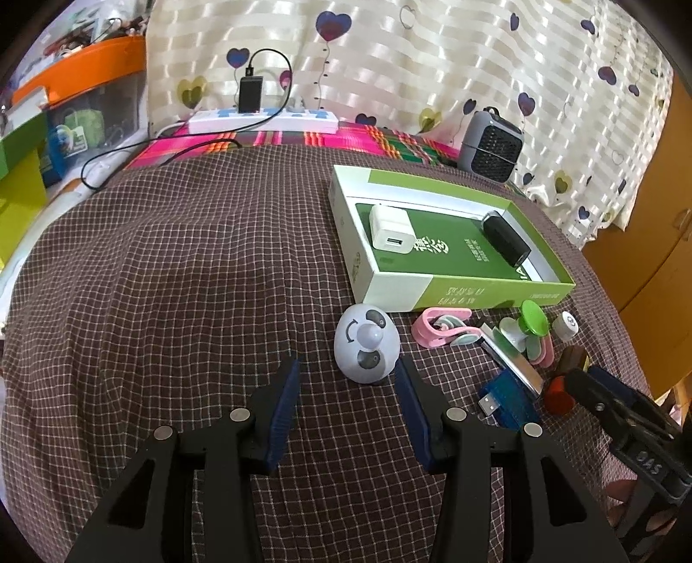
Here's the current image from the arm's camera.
With the white plug charger as the goal, is the required motion of the small white cap at (x=565, y=327) to the left or to the right in the image?
left
Toward the white power strip in the image: is the green box at (x=453, y=266) moved up or down?
up
To be at the white plug charger, must the white power strip go farther from the camera or closer to it?
closer
The small white cap at (x=565, y=327) is the target. Which way does the green box at (x=453, y=266) have to move in the image to reach it, right or left?
right
Which way along the image's horizontal axis does the white plug charger need to go to meet the white power strip? Reply with left or right.
left
with the small white cap at (x=565, y=327) as reference, is the white plug charger up or down in the image
up
Please say whether the white plug charger is too wide for gripper fingers that open to 2 centimetres.
yes
